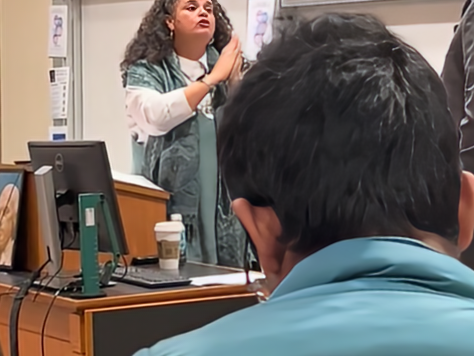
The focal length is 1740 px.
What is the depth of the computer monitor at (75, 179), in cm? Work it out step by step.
Edge pixels: (76, 140), (100, 251)
True size: about 31.5 cm
Size in pixels = sqrt((100 - 76)^2 + (251 - 140)^2) = 114 px
Distance = focal length * true size / size in pixels = 1740 * 31.5 / 114 = 480.8 cm
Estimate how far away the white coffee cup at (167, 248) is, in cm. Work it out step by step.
Edge pixels: (169, 220), (169, 270)
True size: about 14.7 cm
Size in pixels = 270 - 220 = 50 px
Distance = focal length * true size / size in pixels = 1740 * 14.7 / 50 = 511.6 cm
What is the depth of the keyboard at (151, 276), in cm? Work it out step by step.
Edge pixels: (111, 275), (191, 282)
True size: about 22.2 cm
Size in pixels = sqrt((191 - 111)^2 + (282 - 275)^2) = 80 px
Distance = focal length * true size / size in pixels = 1740 * 22.2 / 80 = 482.9 cm
